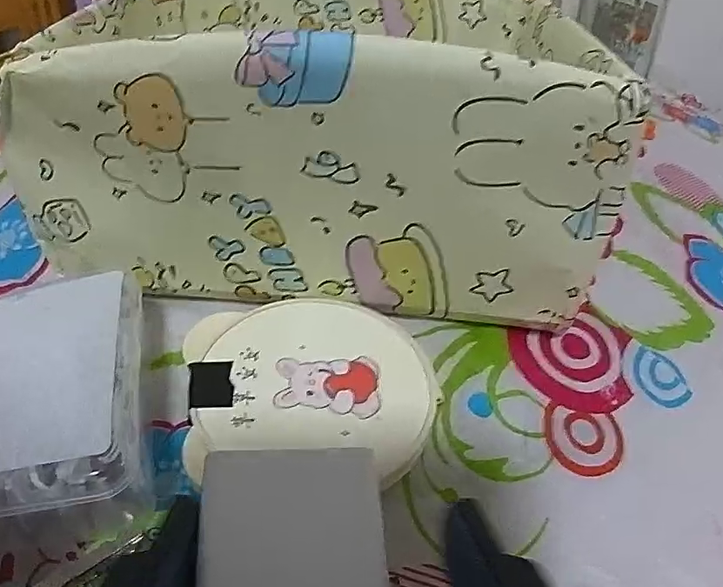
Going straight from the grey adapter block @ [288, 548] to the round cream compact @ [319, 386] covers 0.063 meters.
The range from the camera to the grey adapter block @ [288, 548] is 0.096 meters.
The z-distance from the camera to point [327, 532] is 0.099 meters.
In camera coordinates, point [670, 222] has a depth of 0.261 meters.
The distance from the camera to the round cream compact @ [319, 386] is 0.155 meters.
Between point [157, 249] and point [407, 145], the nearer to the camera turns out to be point [407, 145].
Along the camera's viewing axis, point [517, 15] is 0.239 meters out.
